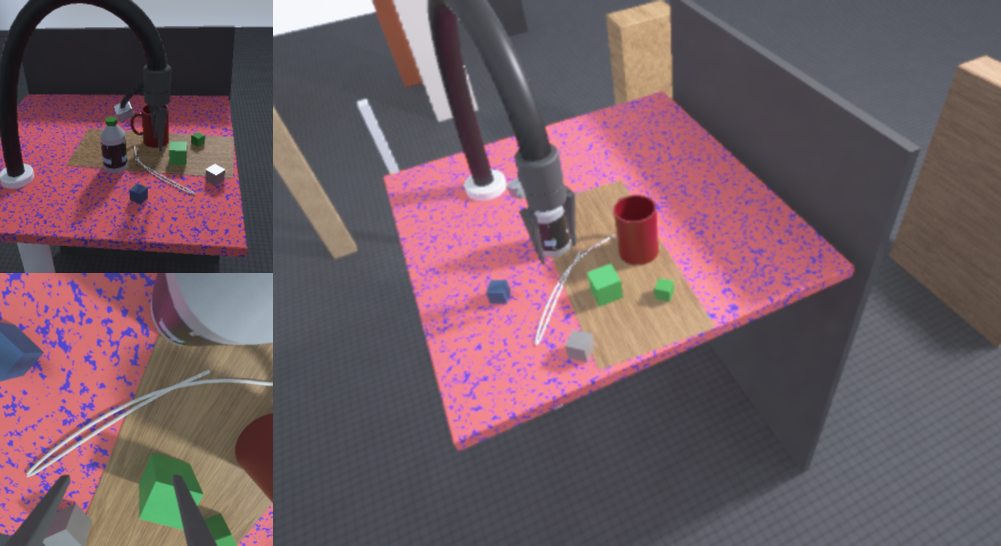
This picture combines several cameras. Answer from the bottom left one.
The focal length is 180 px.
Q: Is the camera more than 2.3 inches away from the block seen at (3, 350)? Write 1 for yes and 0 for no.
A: 1
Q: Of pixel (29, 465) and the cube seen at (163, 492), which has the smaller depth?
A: Looks like the cube seen at (163, 492).
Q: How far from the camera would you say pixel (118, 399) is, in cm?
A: Maybe 18.5 centimeters.
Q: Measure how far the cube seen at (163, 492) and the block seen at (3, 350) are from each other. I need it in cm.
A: It comes to 17.6 centimeters.
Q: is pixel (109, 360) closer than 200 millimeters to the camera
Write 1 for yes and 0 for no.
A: 1
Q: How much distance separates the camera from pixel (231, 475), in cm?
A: Maybe 21.4 centimeters.
